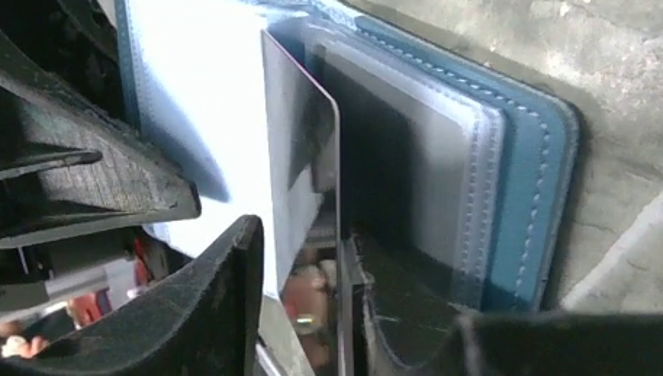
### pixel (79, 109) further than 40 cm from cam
No

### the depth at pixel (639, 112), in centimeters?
8.8 cm.

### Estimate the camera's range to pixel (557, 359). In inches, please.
Roughly 1.4 in.

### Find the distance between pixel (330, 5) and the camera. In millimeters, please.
That's 144 mm.

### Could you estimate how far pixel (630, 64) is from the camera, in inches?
Its depth is about 3.4 in.

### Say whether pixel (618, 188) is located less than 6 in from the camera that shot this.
Yes

